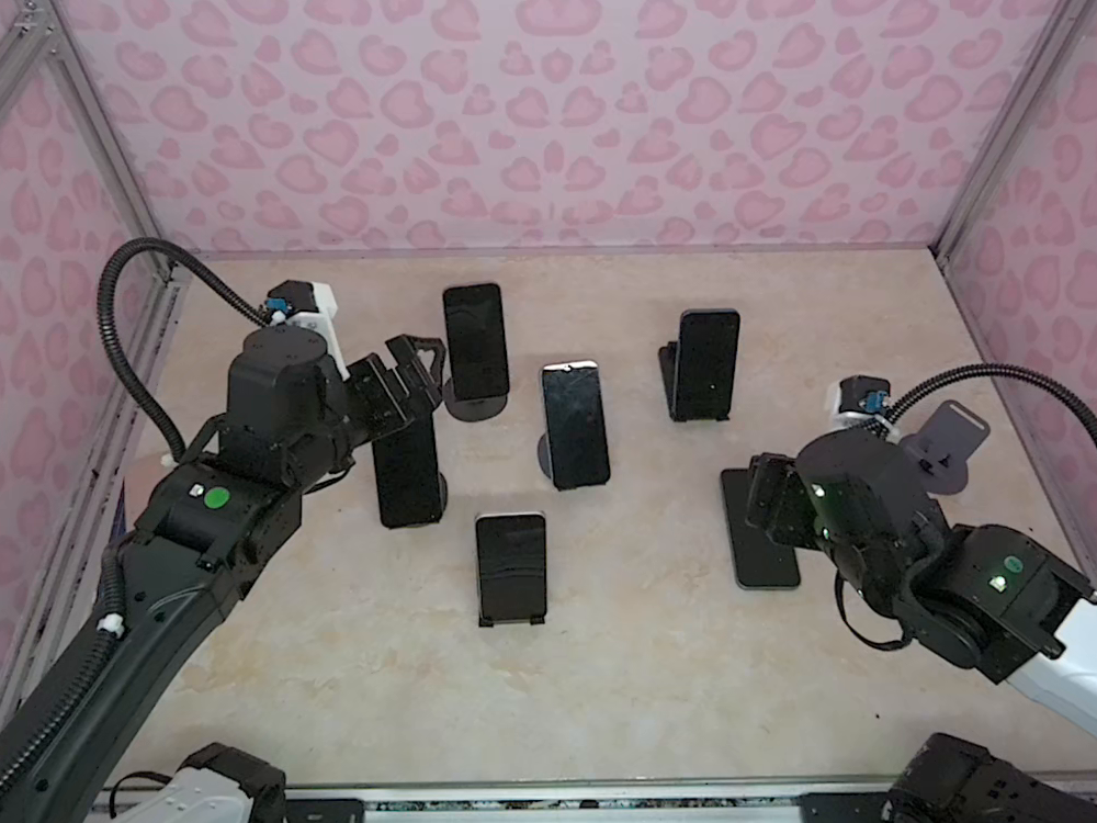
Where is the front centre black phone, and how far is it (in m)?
(508, 586), 0.839 m
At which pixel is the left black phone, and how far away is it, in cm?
(406, 468), 90.9 cm
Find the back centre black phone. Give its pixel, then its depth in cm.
(473, 309), 97.0 cm
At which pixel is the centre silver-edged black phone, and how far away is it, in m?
(577, 437), 0.958 m
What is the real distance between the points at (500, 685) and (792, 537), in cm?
35.6
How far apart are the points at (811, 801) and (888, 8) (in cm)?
86.5
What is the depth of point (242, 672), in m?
0.85
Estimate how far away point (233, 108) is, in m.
1.06
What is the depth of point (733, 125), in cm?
110.7
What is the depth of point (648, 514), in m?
0.97
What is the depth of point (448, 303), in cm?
97.1
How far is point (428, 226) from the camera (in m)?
1.23
